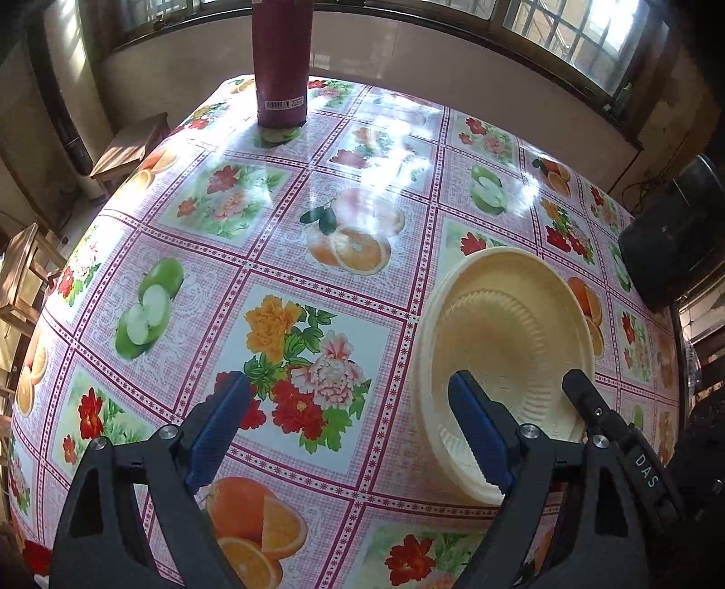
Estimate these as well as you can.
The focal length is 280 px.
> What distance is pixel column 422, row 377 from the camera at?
12.3 cm
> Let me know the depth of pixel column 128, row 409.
13.9 cm
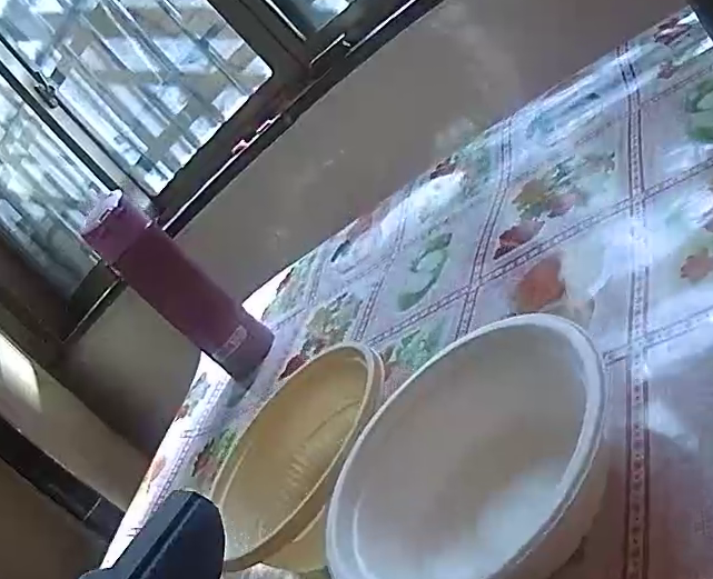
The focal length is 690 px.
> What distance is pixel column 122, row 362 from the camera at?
209.9 cm
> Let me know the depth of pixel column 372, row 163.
144.9 cm
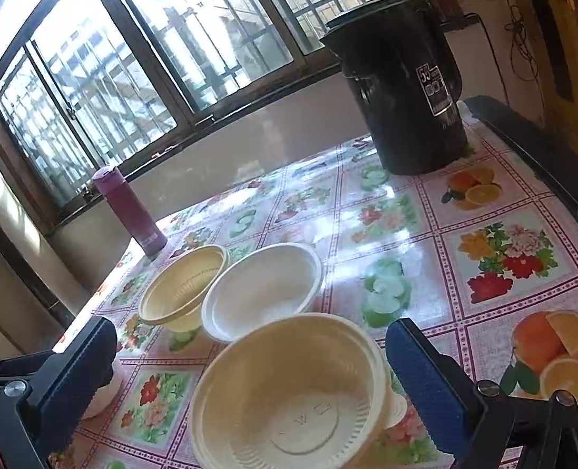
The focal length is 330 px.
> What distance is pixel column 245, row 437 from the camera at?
22.2 cm
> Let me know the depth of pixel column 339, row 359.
23.7 cm
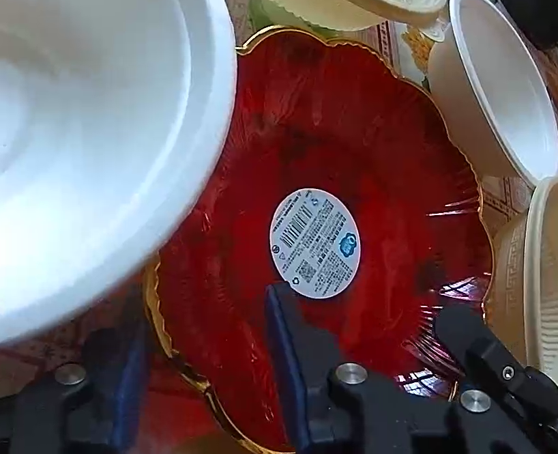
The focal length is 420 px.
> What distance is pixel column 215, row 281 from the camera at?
13.7 cm
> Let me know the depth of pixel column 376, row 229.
18.4 cm
